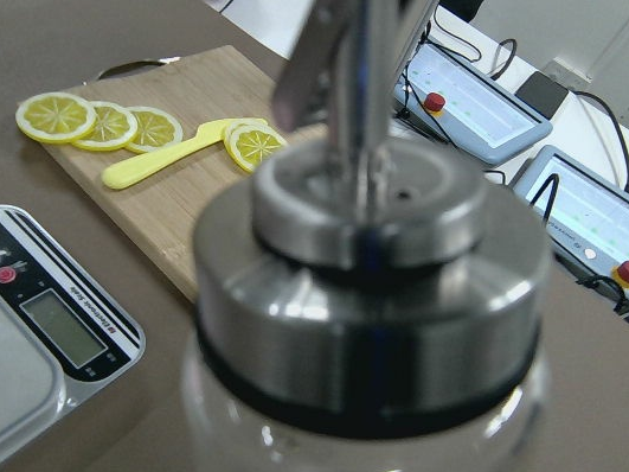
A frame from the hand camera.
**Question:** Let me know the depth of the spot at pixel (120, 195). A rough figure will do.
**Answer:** About 40cm.

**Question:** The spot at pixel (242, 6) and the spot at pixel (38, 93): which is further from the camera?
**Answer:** The spot at pixel (242, 6).

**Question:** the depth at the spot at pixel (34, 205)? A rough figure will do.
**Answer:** About 39cm.

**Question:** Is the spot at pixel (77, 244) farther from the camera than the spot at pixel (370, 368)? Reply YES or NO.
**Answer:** YES.

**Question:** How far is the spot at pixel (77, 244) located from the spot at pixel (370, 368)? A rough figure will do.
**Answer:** About 26cm.

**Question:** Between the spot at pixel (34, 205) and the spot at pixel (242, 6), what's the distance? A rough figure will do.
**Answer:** About 62cm.

